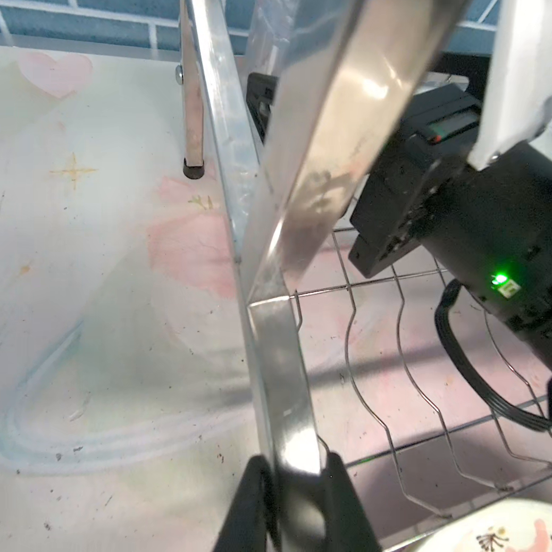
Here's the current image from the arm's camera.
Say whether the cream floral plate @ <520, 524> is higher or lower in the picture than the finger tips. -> In the picture, the cream floral plate @ <520, 524> appears lower than the finger tips.
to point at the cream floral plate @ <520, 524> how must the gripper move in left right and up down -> Slide 12.6 centimetres right and 11.7 centimetres down.
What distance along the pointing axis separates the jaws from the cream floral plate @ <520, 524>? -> Estimated 5.1 centimetres.
